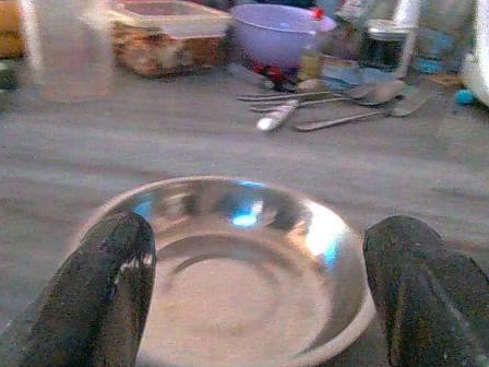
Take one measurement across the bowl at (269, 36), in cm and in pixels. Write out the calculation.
Physical size ≈ 9.4 cm
Endpoints: (235, 36), (311, 36)
Apparent size = 311 − 235 = 76 px
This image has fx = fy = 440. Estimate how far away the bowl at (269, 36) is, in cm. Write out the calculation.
Depth = focal length × physical size ÷ apparent size = 440 × 9.4 ÷ 76 = 54.4 cm
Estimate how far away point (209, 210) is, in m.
0.255
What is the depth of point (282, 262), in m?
0.229
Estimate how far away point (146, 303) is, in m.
0.092
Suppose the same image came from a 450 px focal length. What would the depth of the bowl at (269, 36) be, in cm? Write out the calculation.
Depth = focal length × physical size ÷ apparent size = 450 × 9.4 ÷ 76 = 55.7 cm
